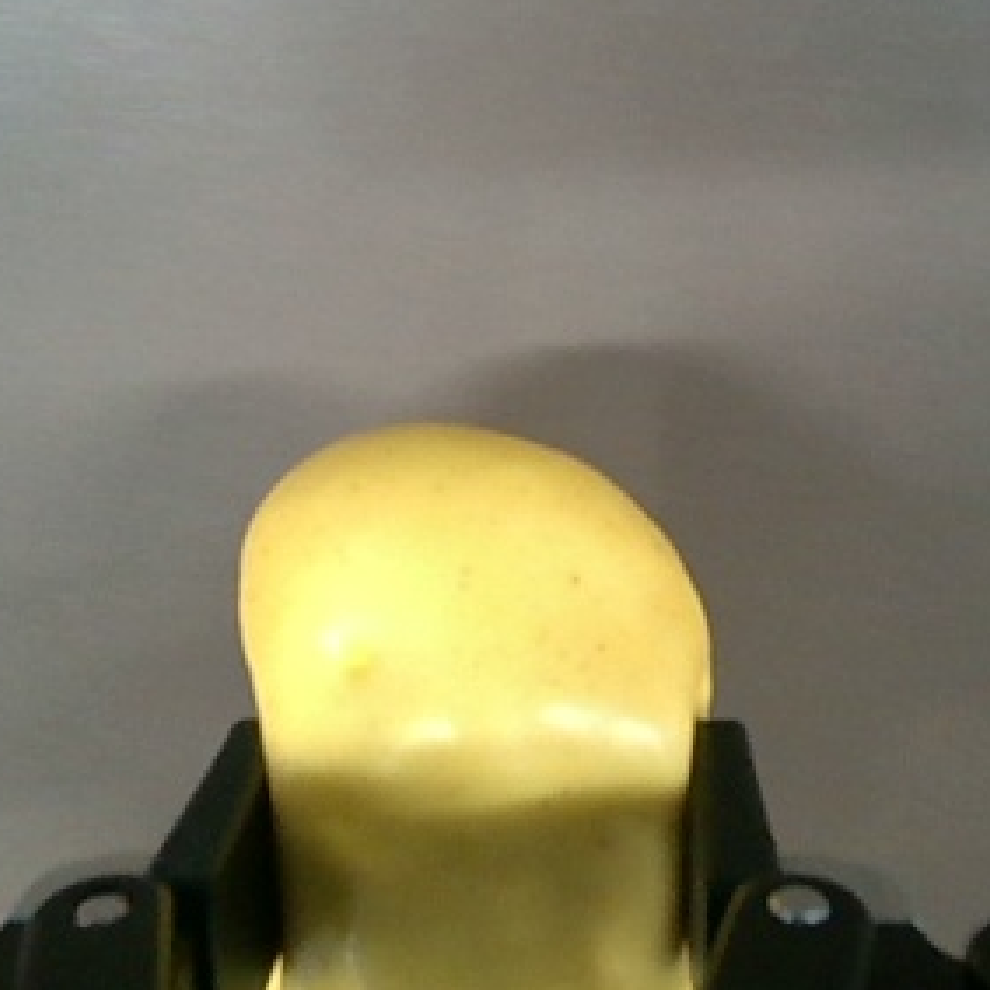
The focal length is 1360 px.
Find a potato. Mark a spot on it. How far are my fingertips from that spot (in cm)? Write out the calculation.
Where the fingertips would meet: at (488, 853), depth ≈ 16.4 cm
Potato: at (474, 624), depth ≈ 14.2 cm
Forward = object depth - fingertip depth = 14.2 - 16.4 = -2.2 cm
Right of the fingertips ≈ 0.0 cm
Down from the fingertips ≈ -3.3 cm
Straight-line distance = √(forward² + right² + down²) = √((-2.2)² + 0.0² + (-3.3)²) = 4.0 cm
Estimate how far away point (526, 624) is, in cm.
14.4
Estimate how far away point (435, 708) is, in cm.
13.8
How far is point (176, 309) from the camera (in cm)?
18.7
